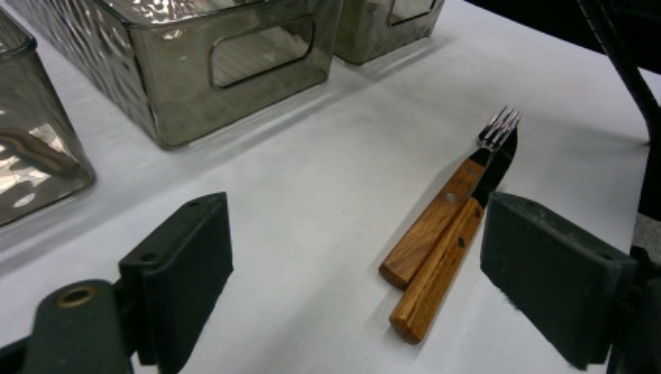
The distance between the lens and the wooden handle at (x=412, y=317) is 14 centimeters.
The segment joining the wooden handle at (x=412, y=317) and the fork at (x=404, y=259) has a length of 3 centimeters.
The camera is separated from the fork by 17 centimeters.
